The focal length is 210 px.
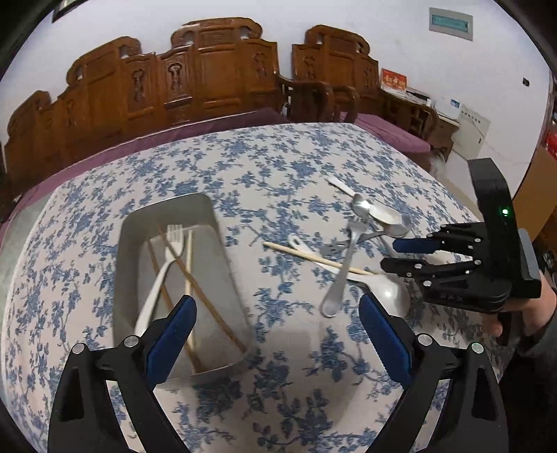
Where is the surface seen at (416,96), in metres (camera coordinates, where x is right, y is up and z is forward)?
(1.153, 1.176, 1.218)

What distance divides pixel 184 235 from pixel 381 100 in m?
1.667

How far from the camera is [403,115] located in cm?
109.7

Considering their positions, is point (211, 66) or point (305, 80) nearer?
point (211, 66)

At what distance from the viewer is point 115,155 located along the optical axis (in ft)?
2.483

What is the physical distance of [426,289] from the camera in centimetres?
14.2

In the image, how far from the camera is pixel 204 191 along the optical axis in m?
0.349

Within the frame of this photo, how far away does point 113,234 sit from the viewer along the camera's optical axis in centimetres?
27.3

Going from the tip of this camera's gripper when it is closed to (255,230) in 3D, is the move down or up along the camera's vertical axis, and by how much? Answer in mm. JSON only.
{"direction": "up", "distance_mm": 43}

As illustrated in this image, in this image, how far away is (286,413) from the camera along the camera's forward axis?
5.52 inches

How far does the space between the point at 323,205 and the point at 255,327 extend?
8.45 inches

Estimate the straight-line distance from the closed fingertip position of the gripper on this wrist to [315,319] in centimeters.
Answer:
9.8

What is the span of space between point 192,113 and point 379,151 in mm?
987

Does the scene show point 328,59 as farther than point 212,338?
Yes

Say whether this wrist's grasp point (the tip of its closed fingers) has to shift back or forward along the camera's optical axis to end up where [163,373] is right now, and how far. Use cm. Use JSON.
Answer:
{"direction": "back", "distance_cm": 6.5}

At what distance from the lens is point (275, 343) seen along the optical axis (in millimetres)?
188

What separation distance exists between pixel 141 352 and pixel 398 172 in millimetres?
551

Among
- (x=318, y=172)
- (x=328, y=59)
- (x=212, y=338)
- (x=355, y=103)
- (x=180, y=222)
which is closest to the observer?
(x=212, y=338)

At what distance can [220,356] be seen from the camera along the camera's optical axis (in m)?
0.175

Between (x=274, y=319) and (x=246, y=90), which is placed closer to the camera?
(x=274, y=319)

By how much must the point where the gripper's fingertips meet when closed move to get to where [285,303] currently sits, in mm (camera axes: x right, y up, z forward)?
(8, -35, 88)

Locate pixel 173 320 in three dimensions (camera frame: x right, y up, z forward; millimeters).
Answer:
(-49, -39, 87)

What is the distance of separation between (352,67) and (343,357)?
5.388 feet

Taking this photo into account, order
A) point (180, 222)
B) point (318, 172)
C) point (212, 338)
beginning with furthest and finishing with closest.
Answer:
point (318, 172) > point (180, 222) > point (212, 338)

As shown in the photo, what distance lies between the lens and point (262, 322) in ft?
0.666

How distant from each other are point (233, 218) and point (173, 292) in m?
0.137

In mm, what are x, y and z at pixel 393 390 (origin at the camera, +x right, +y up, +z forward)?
(114, -151, 148)
